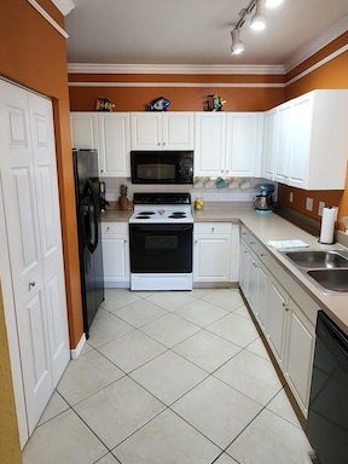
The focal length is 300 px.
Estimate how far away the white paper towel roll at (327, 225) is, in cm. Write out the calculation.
Opposite edges: (330, 206), (325, 244)
True size: about 30.8 cm
Apparent size = sqrt((330 - 325)^2 + (244 - 206)^2) = 38 px
Distance from the camera = focal length * true size / apparent size = 300 * 30.8 / 38 = 243.2 cm
